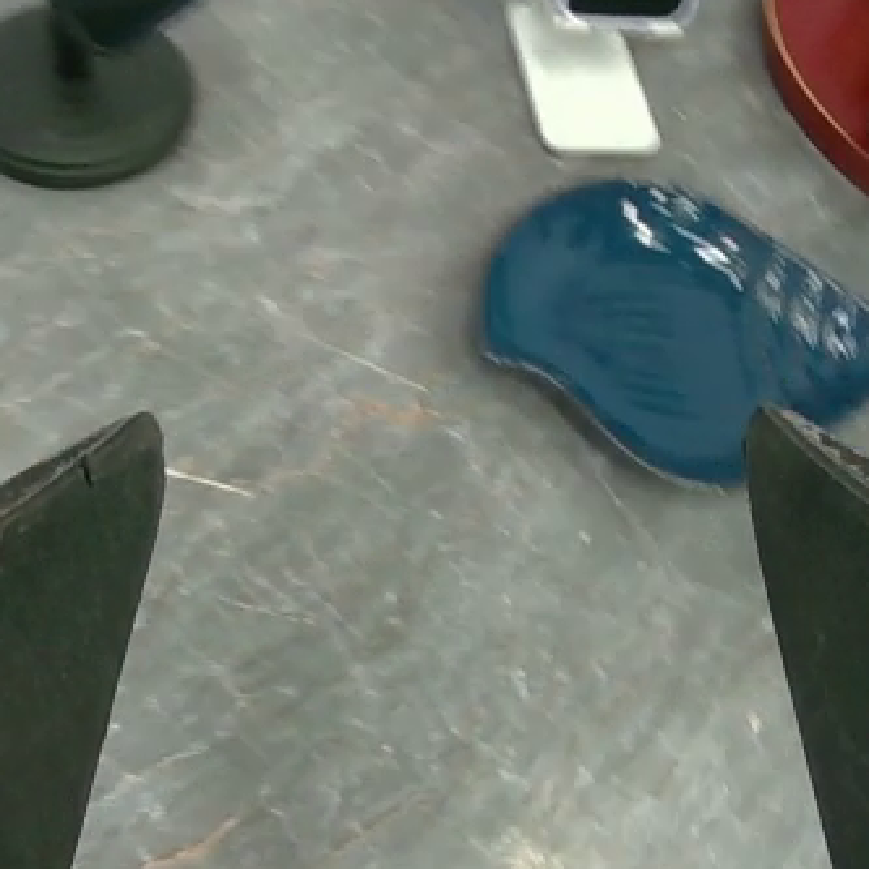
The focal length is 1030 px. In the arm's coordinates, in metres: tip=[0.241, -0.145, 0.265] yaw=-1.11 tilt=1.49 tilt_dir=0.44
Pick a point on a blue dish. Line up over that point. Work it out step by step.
Blue dish: at (632, 293)
Spot straight below the gripper: (321, 768)
Offset right in the picture ≈ 0.131 m
Offset up in the picture ≈ 0.210 m
Picture right, in the arm's axes = (cos(yaw), sin(yaw)) = (cos(-1.11), sin(-1.11)) = (0.445, -0.896)
Picture up, in the arm's axes = (-sin(yaw), cos(yaw)) = (0.896, 0.445)
Move = offset right · picture right + offset up · picture up = 0.131 · (0.445, -0.896) + 0.210 · (0.896, 0.445) = (0.246, -0.024) m
New position = tip + move = (0.241, -0.145) + (0.246, -0.024) = (0.487, -0.169) m
Length of the move = √(0.246² + (-0.024)²) = 0.247 m
Already lined up (within 0.02 m)? 0.247 ≥ 0.02, so no
